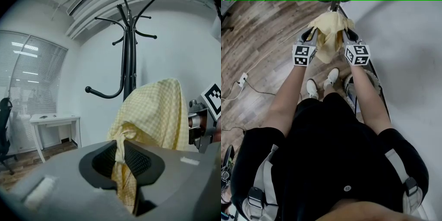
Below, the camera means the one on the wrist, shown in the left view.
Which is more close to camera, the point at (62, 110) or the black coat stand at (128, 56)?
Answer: black coat stand at (128, 56)
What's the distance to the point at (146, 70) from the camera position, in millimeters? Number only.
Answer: 497
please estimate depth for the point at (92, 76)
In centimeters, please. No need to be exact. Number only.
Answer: 93
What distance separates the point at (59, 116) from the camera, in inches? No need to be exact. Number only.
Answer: 40
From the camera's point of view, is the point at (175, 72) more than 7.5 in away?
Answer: Yes.
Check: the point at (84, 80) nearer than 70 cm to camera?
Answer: No.
